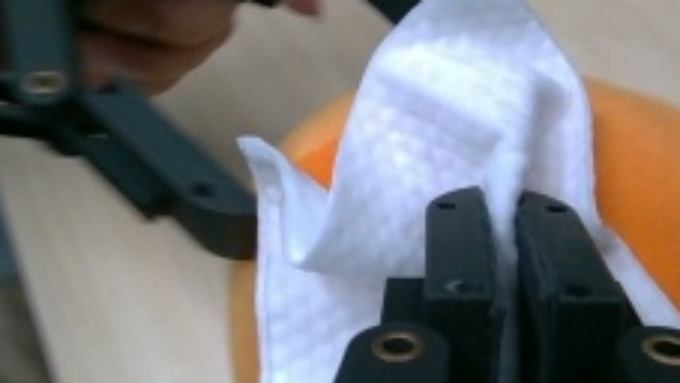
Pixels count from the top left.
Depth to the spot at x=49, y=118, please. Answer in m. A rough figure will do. 0.13 m
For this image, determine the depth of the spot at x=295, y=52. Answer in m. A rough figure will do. 0.31 m
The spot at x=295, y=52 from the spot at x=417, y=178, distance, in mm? 209 mm
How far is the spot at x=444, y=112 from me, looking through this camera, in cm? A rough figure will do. 12 cm
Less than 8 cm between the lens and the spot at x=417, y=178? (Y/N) N
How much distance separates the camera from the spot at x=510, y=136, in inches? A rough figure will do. 4 in
